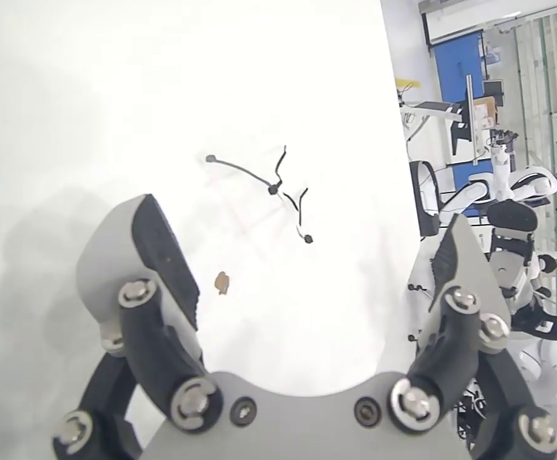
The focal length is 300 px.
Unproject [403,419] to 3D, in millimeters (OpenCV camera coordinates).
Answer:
(24, 36, 57)

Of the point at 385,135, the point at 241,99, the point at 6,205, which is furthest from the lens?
the point at 385,135

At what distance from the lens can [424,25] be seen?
4.416 m

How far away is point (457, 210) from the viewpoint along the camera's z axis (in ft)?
8.060

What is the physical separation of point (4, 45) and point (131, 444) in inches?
5.50

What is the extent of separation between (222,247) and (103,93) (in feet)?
0.337

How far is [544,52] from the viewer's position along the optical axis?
3.919 meters

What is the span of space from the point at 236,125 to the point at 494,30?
621.2 cm

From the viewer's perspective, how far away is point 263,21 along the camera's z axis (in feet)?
0.749

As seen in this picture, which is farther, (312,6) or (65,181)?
(312,6)

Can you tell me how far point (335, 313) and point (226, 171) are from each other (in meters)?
0.194

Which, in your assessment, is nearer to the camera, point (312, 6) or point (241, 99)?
point (241, 99)

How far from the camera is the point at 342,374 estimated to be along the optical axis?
31.6 centimetres

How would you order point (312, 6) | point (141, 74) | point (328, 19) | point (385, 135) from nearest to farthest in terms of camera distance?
point (141, 74), point (312, 6), point (328, 19), point (385, 135)

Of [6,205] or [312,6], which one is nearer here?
[6,205]

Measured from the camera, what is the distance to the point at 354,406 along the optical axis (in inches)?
2.44

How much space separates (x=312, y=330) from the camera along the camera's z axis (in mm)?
272

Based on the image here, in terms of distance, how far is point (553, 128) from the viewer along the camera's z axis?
4.194m

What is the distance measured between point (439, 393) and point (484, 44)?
240.03 inches

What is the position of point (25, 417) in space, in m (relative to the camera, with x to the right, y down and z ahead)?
(-0.091, 0.067, 0.112)

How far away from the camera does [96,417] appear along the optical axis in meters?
0.079

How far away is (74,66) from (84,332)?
0.112 metres

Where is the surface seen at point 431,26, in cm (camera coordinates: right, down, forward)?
(249.8, -335.2, 432.3)
